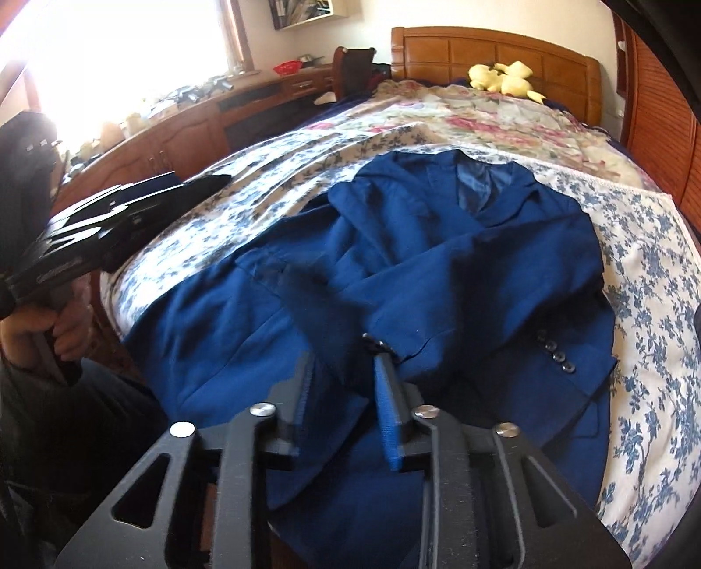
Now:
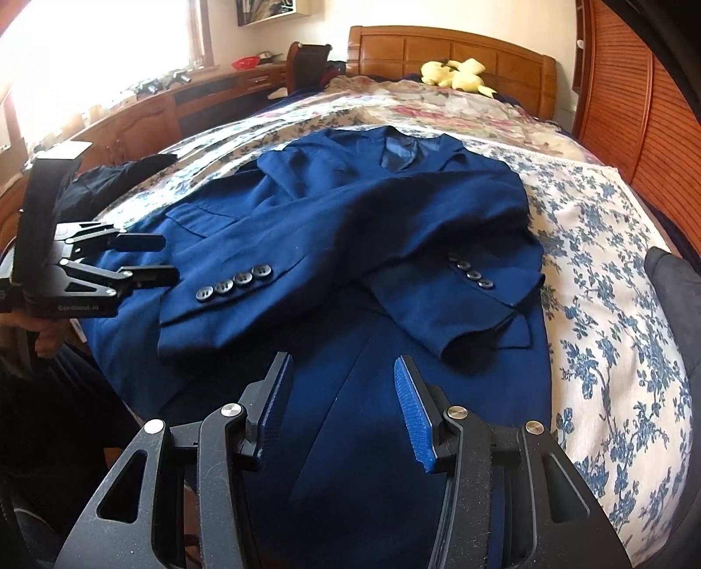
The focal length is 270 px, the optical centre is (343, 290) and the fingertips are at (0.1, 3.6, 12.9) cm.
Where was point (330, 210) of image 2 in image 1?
[438, 284]
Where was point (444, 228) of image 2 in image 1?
[540, 306]
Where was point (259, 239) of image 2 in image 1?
[372, 322]
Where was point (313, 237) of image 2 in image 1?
[432, 317]
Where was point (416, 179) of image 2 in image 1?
[507, 237]
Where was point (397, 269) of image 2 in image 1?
[499, 357]
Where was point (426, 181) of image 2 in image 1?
[515, 238]
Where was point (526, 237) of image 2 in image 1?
[600, 301]
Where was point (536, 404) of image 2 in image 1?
[592, 484]
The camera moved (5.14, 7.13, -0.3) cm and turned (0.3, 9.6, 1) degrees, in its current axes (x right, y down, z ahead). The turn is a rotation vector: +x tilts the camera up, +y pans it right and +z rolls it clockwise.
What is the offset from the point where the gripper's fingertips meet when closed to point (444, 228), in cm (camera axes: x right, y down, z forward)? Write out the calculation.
Match in image 1: (540, 306)
Lens distortion: too large to triangulate
Depth by eye ≈ 23.2 cm
Right of the camera ≈ 9.4 cm
Down from the camera ≈ -5.7 cm
Offset = (right, down, depth) - fingertips = (9.4, -5.7, 23.2) - (0.1, 3.6, 12.9) = (9.3, -9.3, 10.3) cm
Is that point where the fingertips would close? no
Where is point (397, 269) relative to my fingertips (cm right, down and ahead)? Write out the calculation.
Match in image 1: (499, 357)
Lens distortion: too large to triangulate
Depth by eye ≈ 21.1 cm
Right of the camera = (x - centre x) * depth / focal length = (397 - 343) * 21.1 / 270 = 4.2 cm
Down from the camera = (y - centre y) * depth / focal length = (269 - 290) * 21.1 / 270 = -1.6 cm
Offset = (right, down, depth) - fingertips = (4.2, -1.6, 21.1) - (0.1, 3.6, 12.9) = (4.1, -5.2, 8.2) cm
Is that point where the fingertips would close? no
